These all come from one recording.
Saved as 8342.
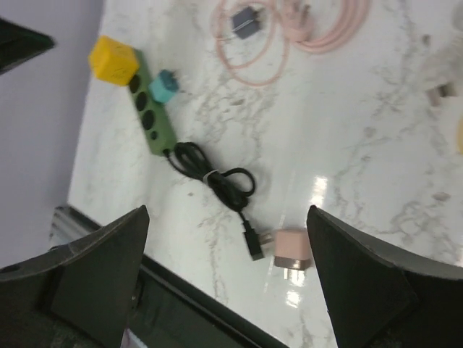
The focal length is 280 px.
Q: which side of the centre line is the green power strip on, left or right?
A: left
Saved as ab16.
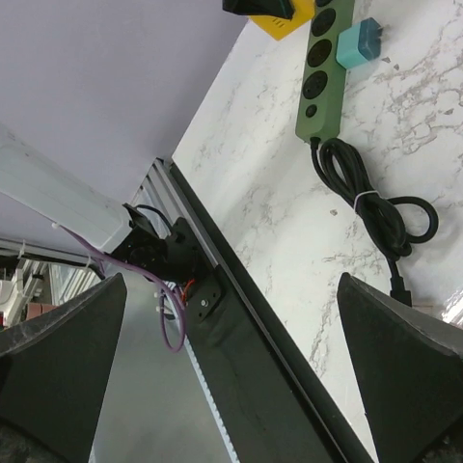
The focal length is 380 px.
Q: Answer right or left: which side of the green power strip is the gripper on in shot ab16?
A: left
